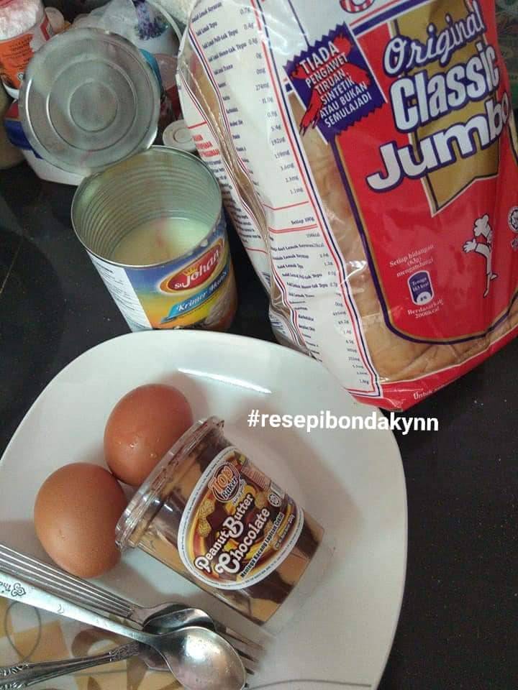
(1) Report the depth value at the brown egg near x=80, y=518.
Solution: 0.40m
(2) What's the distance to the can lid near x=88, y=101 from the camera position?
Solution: 0.46m
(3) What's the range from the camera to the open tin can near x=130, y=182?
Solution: 0.46m
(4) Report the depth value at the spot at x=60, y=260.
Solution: 0.53m
